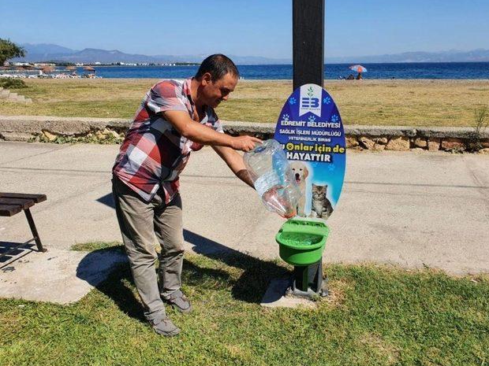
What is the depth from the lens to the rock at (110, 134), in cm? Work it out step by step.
Edges: (102, 133), (119, 134)
Real size parallel to the image plane ≈ 34.7 cm
Size in pixels = √((119 − 102)² + (134 − 133)²) = 17 px
Focal length ≈ 440 px
Depth = focal length × real size ÷ size in pixels = 440 × 34.7 ÷ 17 = 898.1 cm
